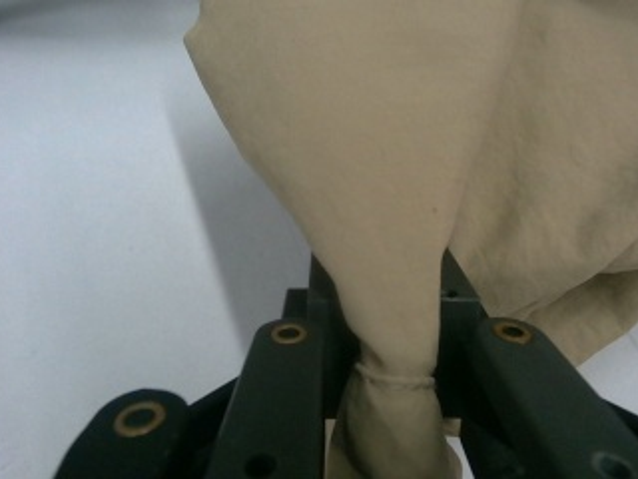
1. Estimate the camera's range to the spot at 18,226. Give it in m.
roughly 0.163 meters
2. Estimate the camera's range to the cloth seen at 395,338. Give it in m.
roughly 0.076 meters
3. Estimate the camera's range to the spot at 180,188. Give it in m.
roughly 0.170 meters
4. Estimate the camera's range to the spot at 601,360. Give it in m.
roughly 0.128 meters
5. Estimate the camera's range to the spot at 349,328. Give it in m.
roughly 0.080 meters
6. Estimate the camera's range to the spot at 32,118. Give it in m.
roughly 0.185 meters
